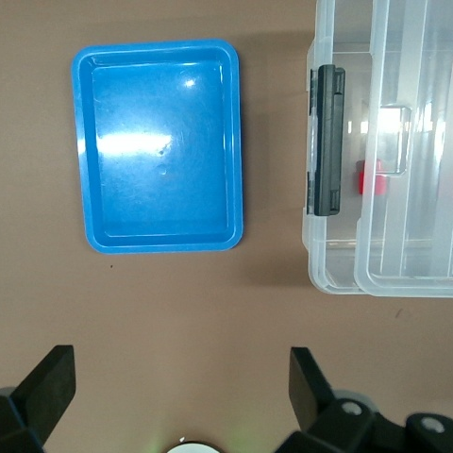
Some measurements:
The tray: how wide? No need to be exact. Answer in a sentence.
From the image, the width of the tray is estimated at 264 mm.
